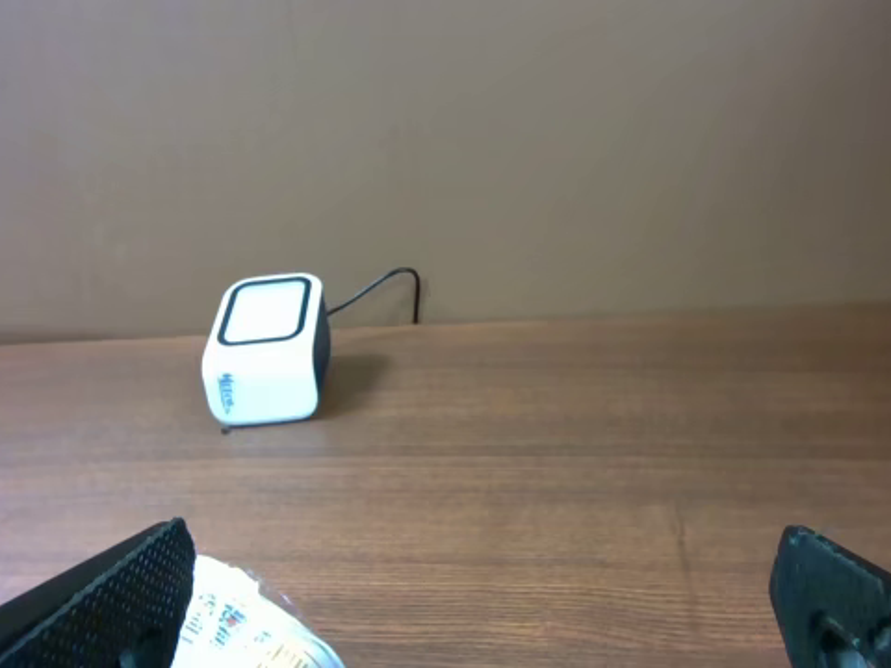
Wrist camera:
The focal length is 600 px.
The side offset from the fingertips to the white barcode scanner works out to 17cm left.
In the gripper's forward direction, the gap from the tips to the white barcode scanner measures 35cm.
